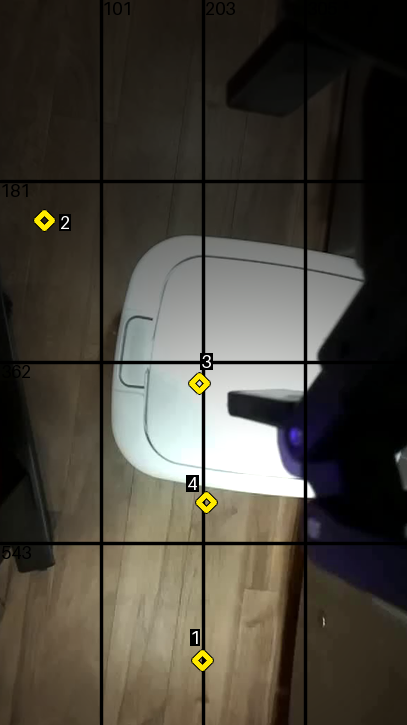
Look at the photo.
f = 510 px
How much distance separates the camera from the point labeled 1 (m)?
about 1.244 m

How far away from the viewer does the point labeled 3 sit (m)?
about 0.630 m

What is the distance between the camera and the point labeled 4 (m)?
about 1.220 m

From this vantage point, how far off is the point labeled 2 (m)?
about 1.130 m

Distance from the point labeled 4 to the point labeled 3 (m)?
about 0.663 m

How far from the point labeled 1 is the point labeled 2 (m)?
about 1.085 m

